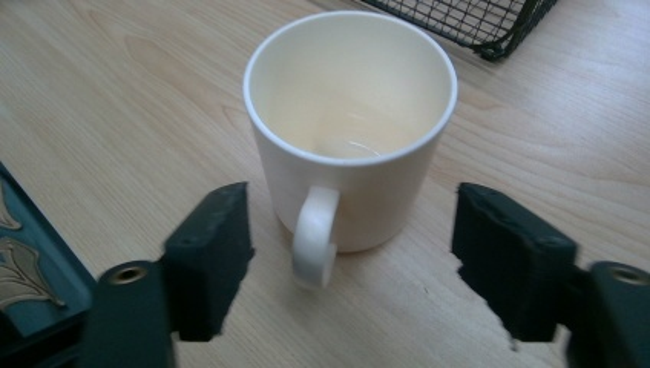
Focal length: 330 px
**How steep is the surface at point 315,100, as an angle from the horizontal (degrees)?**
75 degrees.

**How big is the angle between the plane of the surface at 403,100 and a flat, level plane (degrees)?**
76 degrees.

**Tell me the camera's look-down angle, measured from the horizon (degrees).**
60 degrees.

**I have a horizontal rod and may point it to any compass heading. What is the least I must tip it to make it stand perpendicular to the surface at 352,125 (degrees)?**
20 degrees.

